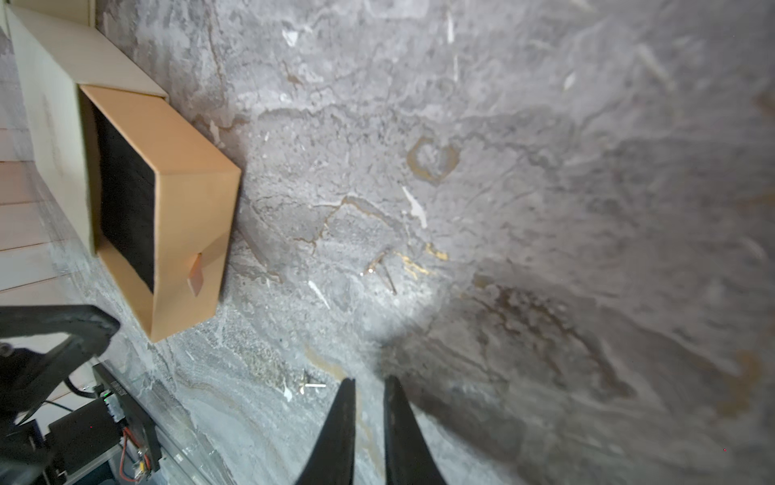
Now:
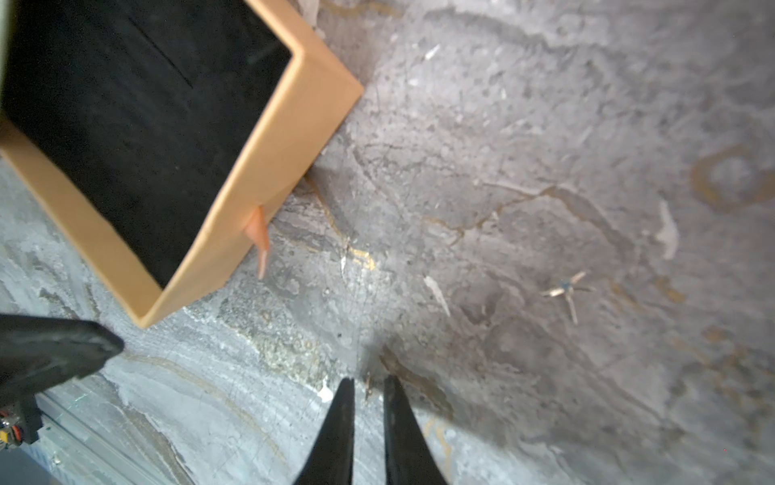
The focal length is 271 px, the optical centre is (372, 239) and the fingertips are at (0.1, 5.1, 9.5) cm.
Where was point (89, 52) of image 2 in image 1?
[127, 193]
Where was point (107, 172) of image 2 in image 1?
[141, 254]
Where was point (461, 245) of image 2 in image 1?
[317, 252]
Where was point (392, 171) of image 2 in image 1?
[271, 213]
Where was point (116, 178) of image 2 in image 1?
[145, 256]
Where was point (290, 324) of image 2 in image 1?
[256, 338]
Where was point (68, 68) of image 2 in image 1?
[120, 203]
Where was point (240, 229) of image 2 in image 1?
[192, 271]
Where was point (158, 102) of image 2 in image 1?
[152, 208]
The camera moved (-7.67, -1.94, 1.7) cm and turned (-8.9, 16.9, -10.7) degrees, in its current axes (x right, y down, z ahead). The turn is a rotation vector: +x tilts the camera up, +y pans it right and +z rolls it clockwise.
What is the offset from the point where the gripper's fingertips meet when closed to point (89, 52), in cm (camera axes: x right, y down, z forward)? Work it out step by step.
Match in image 1: (127, 193)
Lens distortion: small
Without the rotation = (127, 193) rotated by (8.9, -16.9, 10.7) degrees = (-81, 36)
Shift in x = -81 - 89 = -170 px
Pixels from centre = -81 - 372 = -453 px
Depth = (focal length * move right - pixels from centre * move ahead) / shift = (271 * (-7.67) - (-453) * 1.7) / (-170) = (-2078.57 - (-770.1)) / (-170) = -1308.47 / (-170) = 7.7 cm
Right of the camera ~ -8.1 cm
Down from the camera ~ -5.0 cm
Offset = (right, down, depth) - fingertips = (-8.1, -5.0, 7.7) - (0.1, 5.1, 9.5) = (-8.2, -10.1, -1.8) cm
Would the fingertips close on that exact spot? no
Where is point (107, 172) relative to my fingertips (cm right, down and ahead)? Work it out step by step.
Match in image 1: (141, 254)
Lens distortion: small
Without the rotation = (141, 254) rotated by (8.9, -16.9, 10.7) degrees = (-52, 137)
Shift in x = -52 - 107 = -159 px
Pixels from centre = -52 - 372 = -424 px
Depth = (focal length * move right - pixels from centre * move ahead) / shift = (271 * (-7.67) - (-424) * 1.7) / (-159) = (-2078.57 - (-720.8)) / (-159) = -1357.77 / (-159) = 8.5 cm
Right of the camera = (x - centre x) * depth / focal length = (107 - 372) * 8.5 / 271 = -8.3 cm
Down from the camera = (y - centre y) * depth / focal length = (172 - 239) * 8.5 / 271 = -2.1 cm
Offset = (right, down, depth) - fingertips = (-8.3, -2.1, 8.5) - (0.1, 5.1, 9.5) = (-8.4, -7.2, -1.0) cm
Would the fingertips close on that exact spot? no
